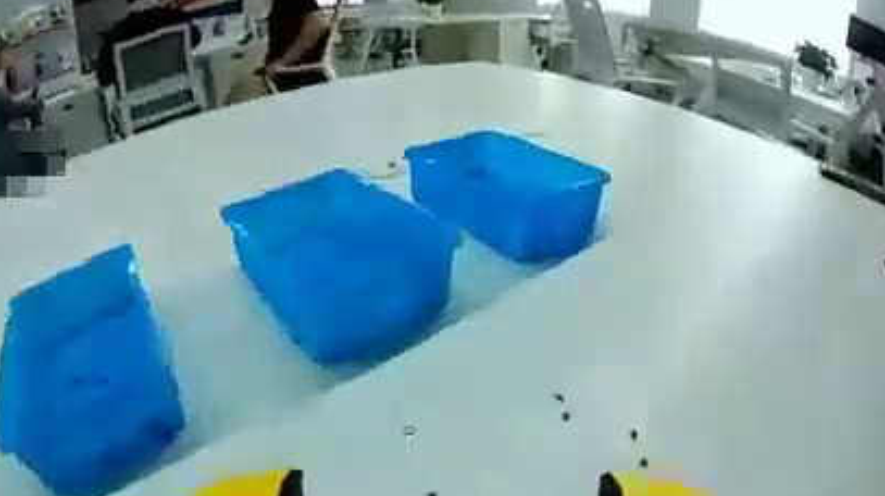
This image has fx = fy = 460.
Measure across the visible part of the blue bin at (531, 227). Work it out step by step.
Actual span ≈ 17.9 cm
Edge pixels: (408, 157), (593, 227)
Span in pixels = √((593 − 408)² + (227 − 157)²) = 198 px
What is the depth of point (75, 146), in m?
2.10
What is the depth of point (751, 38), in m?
3.25
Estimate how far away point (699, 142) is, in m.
0.66
